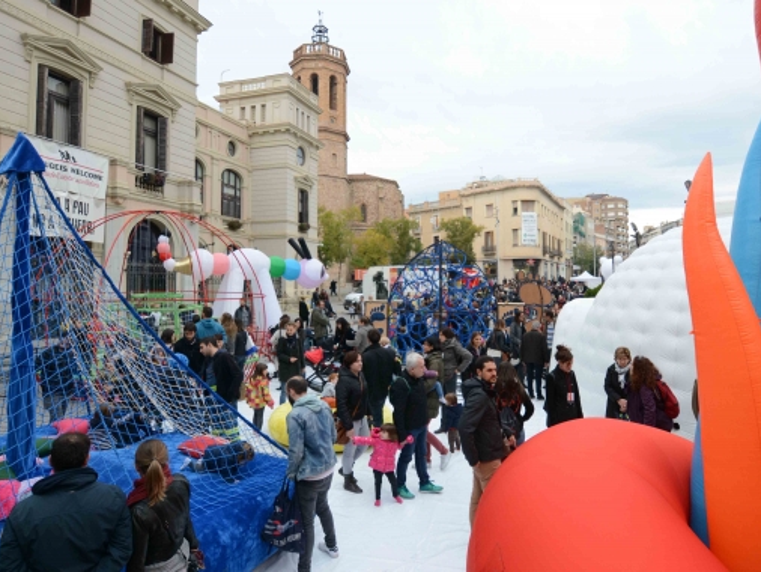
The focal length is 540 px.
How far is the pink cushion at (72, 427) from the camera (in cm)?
530.7
